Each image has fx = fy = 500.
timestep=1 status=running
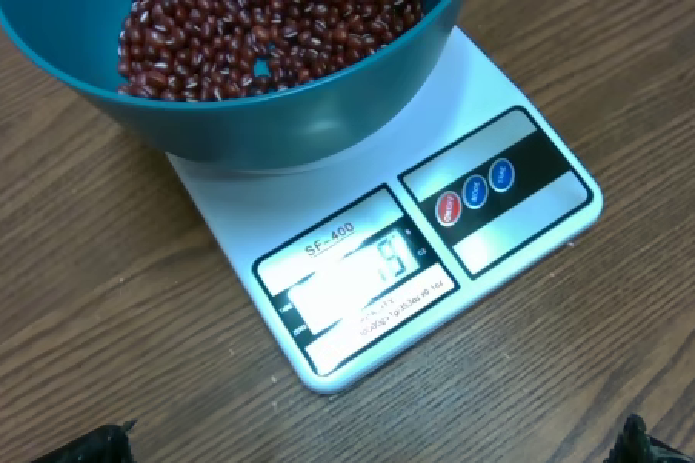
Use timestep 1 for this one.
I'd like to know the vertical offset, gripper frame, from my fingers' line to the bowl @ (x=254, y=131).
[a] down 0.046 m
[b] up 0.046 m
b

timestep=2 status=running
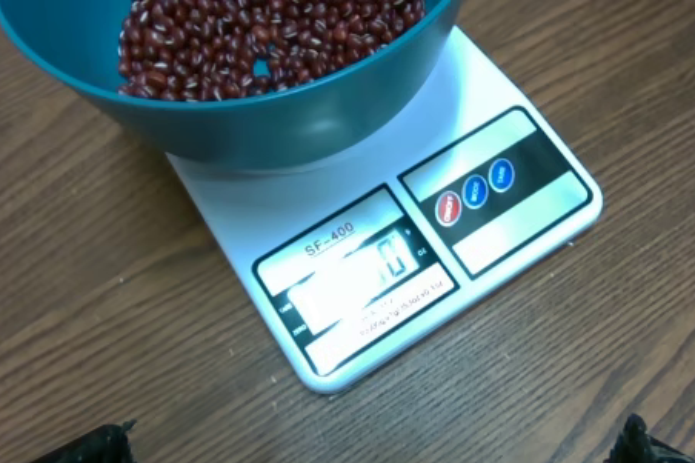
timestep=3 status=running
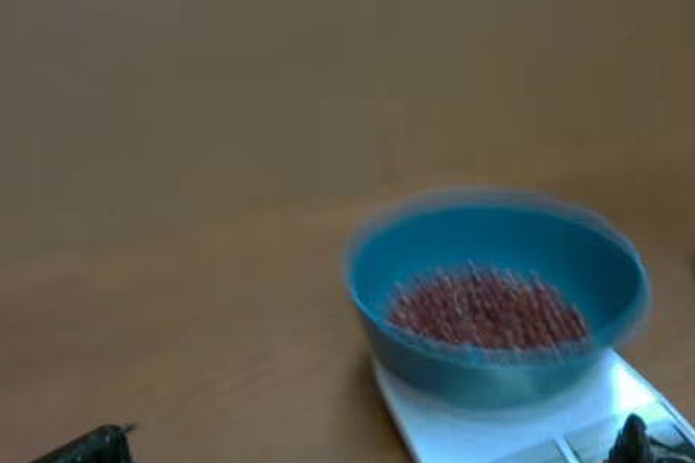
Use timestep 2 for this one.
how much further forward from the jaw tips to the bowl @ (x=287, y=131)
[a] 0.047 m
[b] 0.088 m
b

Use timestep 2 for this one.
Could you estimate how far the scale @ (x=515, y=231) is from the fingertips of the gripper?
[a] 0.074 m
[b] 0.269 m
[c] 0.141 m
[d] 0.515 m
c

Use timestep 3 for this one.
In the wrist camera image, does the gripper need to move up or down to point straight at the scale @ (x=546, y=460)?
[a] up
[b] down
b

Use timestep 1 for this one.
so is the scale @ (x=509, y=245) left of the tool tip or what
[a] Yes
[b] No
b

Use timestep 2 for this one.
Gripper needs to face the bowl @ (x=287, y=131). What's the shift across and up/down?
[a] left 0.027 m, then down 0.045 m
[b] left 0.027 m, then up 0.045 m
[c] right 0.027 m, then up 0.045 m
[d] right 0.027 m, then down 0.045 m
b

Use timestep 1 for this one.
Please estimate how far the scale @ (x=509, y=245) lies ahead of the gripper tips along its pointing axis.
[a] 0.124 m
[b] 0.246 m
a

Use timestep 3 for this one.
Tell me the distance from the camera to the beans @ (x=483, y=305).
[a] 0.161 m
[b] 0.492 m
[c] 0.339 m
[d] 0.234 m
c

